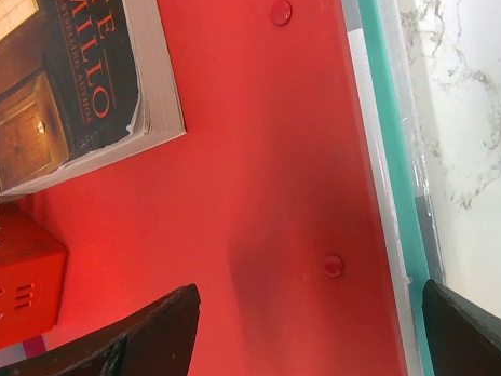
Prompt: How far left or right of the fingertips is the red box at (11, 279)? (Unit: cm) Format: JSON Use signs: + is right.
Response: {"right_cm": -15.5}

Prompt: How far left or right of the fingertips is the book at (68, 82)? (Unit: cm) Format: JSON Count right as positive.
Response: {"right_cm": -10.3}

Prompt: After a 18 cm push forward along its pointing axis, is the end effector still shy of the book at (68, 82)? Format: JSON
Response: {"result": false}

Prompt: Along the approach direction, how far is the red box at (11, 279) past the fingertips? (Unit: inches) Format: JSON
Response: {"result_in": 1.7}

